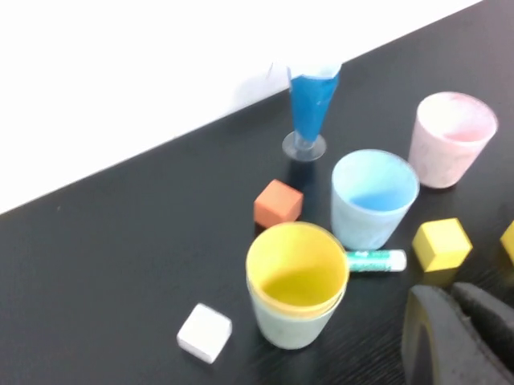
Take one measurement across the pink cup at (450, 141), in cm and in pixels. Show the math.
Actual span ≈ 7.7 cm
Edges: (417, 116), (474, 159)
Span in the image = √((474 - 417)² + (159 - 116)²) = 71 px
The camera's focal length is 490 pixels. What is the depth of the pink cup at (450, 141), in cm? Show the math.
Distance from the camera = focal length · actual span / span in the image = 490 · 7.7 / 71 = 53.1 cm
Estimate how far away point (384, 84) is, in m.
0.727
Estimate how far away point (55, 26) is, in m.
0.452
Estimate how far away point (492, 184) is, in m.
0.595
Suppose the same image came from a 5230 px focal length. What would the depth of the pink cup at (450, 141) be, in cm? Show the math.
Distance from the camera = focal length · actual span / span in the image = 5230 · 7.7 / 71 = 567.2 cm
